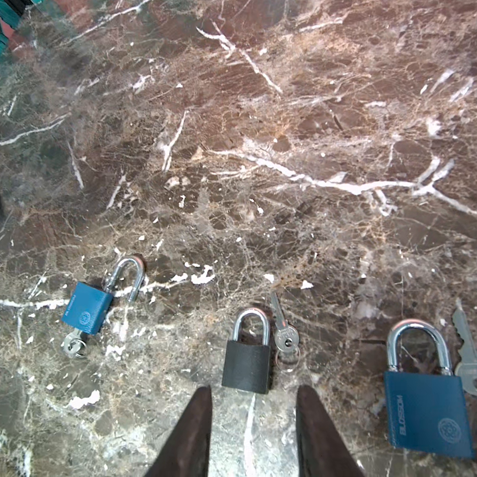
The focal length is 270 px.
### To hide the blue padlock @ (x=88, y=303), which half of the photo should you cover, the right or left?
left

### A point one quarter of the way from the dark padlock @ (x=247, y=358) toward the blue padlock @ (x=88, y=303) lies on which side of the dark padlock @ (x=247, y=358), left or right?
left

